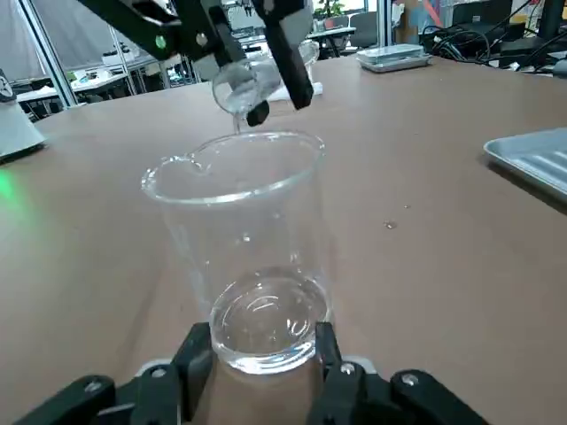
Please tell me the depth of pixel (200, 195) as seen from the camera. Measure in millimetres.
161

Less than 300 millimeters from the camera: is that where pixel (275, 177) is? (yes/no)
Yes

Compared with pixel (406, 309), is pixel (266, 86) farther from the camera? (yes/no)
Yes

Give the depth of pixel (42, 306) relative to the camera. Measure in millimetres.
239

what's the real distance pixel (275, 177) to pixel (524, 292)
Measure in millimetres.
148

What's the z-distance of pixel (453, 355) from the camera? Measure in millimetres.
159

